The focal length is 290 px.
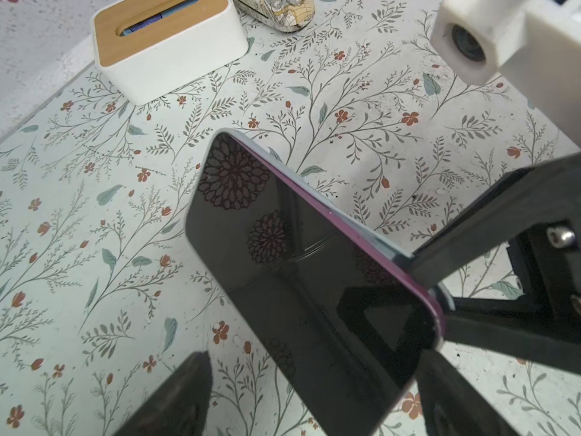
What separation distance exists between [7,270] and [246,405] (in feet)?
1.029

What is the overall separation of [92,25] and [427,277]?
1.626ft

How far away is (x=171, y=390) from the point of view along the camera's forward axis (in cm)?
8.1

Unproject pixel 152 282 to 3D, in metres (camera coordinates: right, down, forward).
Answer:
(-0.137, 0.059, 0.309)

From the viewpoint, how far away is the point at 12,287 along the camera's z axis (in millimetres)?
347

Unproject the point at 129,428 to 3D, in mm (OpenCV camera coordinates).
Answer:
(-35, 44, 71)

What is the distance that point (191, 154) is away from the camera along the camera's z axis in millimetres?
357

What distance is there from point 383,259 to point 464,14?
0.086 m

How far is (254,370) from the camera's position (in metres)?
0.257

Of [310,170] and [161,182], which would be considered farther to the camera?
[161,182]

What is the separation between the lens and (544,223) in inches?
3.47

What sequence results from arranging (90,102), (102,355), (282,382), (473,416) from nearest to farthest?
(473,416)
(282,382)
(102,355)
(90,102)

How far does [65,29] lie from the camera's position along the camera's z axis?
465 millimetres

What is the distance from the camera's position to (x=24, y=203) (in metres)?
0.389

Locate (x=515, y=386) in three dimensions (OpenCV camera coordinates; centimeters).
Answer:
(16.8, 11.7, 21.0)

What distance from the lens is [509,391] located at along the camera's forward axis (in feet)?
0.688

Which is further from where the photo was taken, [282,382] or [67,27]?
[67,27]

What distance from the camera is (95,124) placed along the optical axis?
414mm

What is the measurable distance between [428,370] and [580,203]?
65mm

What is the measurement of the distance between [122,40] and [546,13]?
0.427 meters

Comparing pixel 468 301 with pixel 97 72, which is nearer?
pixel 468 301

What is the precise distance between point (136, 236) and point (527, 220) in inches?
13.59

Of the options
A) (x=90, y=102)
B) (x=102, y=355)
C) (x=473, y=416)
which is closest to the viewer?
(x=473, y=416)
